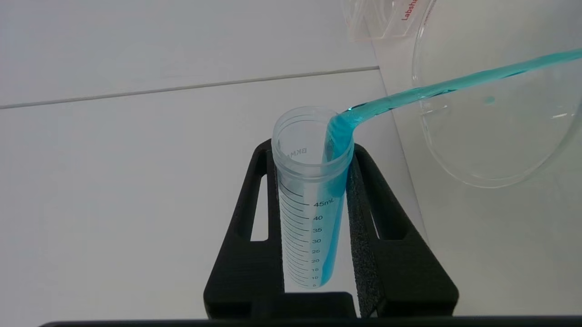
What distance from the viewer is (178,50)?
16.85 inches

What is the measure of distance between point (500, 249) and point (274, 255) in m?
0.27

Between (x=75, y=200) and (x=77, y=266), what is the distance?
0.08m

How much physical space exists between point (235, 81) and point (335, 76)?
0.14 metres

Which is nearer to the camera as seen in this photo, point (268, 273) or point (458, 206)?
point (268, 273)

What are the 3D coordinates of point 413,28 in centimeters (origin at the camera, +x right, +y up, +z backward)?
(13.6, 14.3, -31.4)

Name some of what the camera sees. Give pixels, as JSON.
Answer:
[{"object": "clear graduated test tube", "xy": [311, 195]}]

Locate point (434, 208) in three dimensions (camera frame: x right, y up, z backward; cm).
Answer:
(18.2, -5.9, -36.3)

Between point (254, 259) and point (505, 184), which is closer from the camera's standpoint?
point (254, 259)

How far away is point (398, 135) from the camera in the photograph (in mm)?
391

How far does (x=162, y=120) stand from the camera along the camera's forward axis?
396mm

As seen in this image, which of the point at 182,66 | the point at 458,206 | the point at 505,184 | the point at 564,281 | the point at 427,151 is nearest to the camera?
the point at 564,281

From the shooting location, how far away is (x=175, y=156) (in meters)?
0.38

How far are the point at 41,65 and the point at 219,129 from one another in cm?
28.1

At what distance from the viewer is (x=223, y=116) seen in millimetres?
399

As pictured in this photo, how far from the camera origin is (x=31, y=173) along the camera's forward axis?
1.218ft

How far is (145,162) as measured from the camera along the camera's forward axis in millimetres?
377

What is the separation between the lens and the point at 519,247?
0.24 metres
